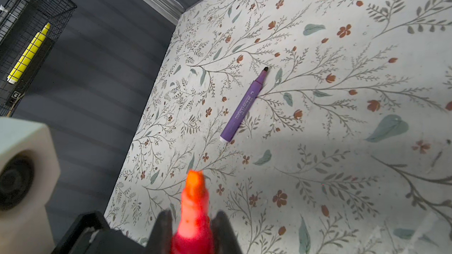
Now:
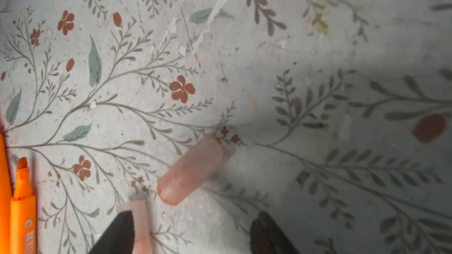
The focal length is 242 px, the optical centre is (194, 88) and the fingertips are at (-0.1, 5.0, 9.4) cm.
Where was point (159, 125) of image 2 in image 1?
out of view
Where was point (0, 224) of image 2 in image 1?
out of view
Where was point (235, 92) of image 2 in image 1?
out of view
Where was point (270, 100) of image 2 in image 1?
out of view
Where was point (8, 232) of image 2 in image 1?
out of view
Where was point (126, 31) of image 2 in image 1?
[333, 222]
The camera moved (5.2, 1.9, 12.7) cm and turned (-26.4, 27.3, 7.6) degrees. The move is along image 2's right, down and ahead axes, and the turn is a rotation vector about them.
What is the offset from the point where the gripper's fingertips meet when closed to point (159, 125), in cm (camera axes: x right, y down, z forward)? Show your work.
In image 1: out of view, so can't triangulate
Depth ~ 13.5 cm
Right of the camera = (x - centre x) * depth / focal length = (159 - 194) * 13.5 / 242 = -2.0 cm
Down from the camera = (y - centre y) * depth / focal length = (125 - 88) * 13.5 / 242 = 2.1 cm
Offset = (right, down, depth) - fingertips = (-2.0, 2.1, 13.5) - (-0.1, 5.0, 9.4) = (-1.9, -2.9, 4.1) cm
Would the fingertips close on that exact spot? no
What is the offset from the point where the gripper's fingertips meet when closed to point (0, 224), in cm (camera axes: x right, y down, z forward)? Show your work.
In image 1: out of view, so can't triangulate
Depth ~ 17.7 cm
Right of the camera ~ -14.2 cm
Down from the camera ~ 9.4 cm
Offset = (right, down, depth) - fingertips = (-14.2, 9.4, 17.7) - (-0.1, 5.0, 9.4) = (-14.1, 4.4, 8.3) cm
Would the fingertips close on that exact spot? no
